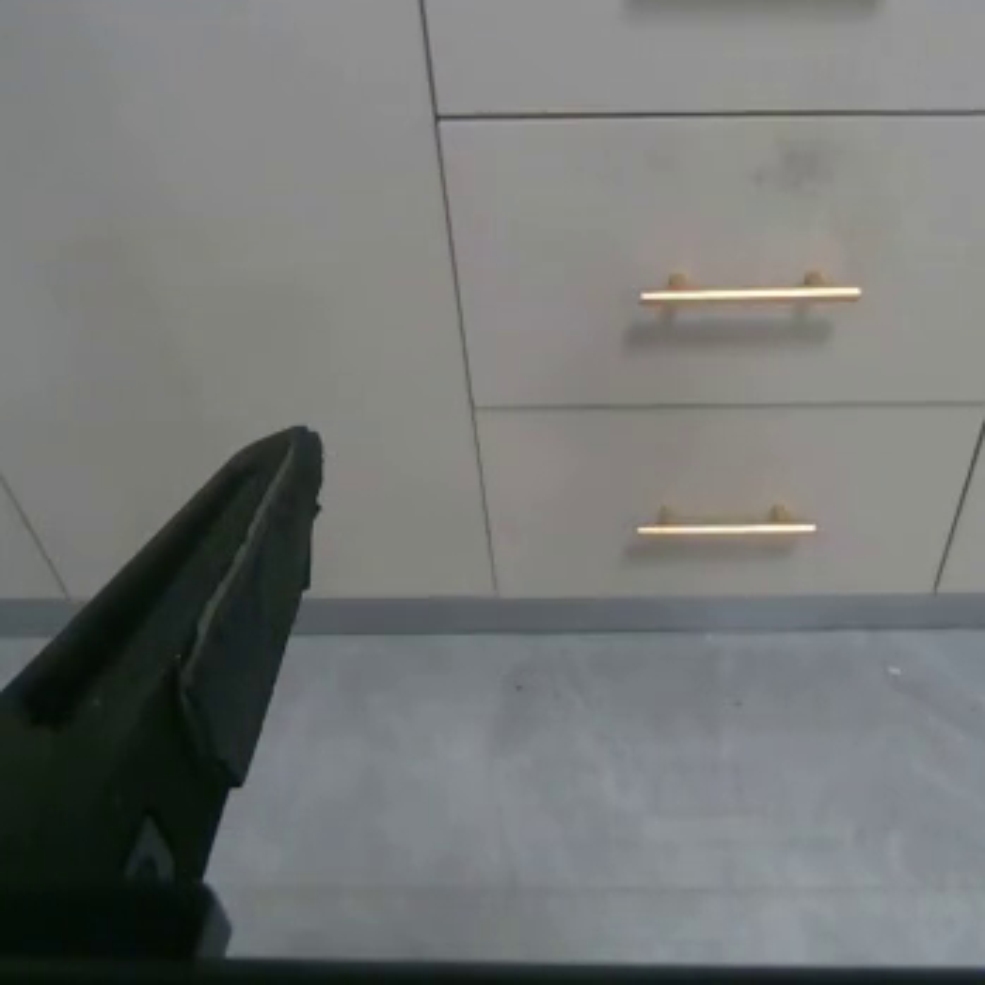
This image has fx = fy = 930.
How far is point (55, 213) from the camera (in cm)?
63.1
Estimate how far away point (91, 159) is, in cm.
60.4
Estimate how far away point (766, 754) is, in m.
0.80
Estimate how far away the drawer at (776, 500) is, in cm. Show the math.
Real span ≈ 41.3 cm
Edge pixels: (490, 503), (958, 499)
Apparent span = √((958 - 490)² + (503 - 499)²) = 468 px
Distance = focal length × real span / apparent span = 930 × 41.3 / 468 = 82.1 cm
